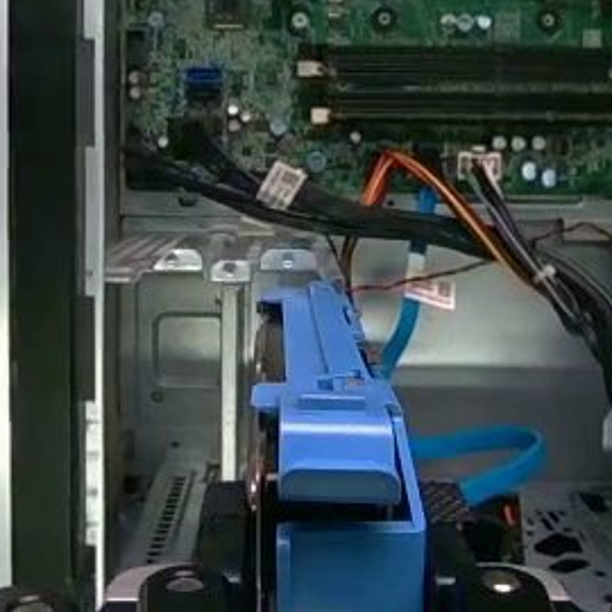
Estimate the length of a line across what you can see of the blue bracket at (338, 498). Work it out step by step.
Real span ≈ 2.0 cm
Edges: (279, 504), (417, 492)
Span in pixels = √((417 − 279)² + (504 − 492)²) = 139 px
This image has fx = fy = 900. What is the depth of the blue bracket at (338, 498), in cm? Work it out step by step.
Distance from the camera = focal length × real span ÷ span in pixels = 900 × 2.0 ÷ 139 = 12.9 cm
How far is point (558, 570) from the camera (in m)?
0.366
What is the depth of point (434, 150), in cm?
40.3
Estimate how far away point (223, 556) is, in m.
0.123
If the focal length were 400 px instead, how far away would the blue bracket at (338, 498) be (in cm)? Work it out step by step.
Distance from the camera = focal length × real span ÷ span in pixels = 400 × 2.0 ÷ 139 = 5.8 cm
